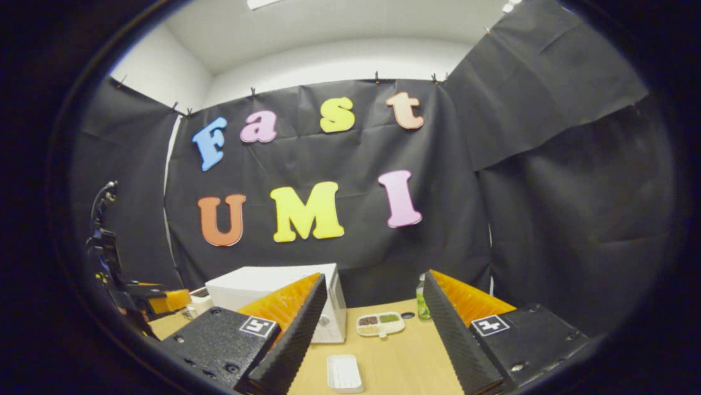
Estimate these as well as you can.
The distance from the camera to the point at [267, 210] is 0.978 m.
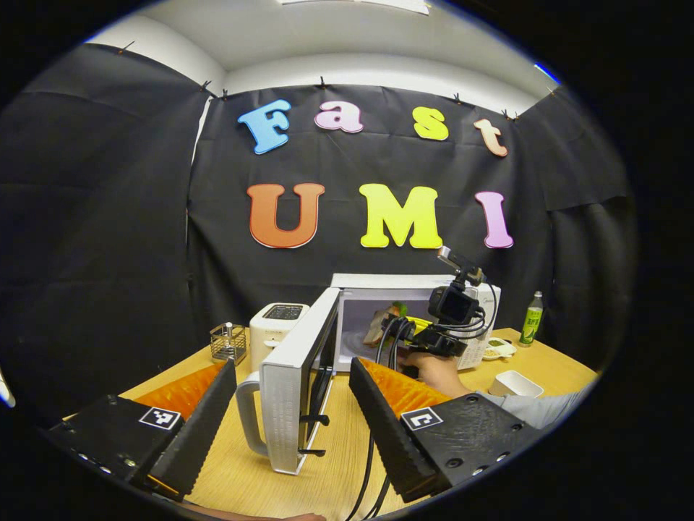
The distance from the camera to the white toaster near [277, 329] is 0.413 m.
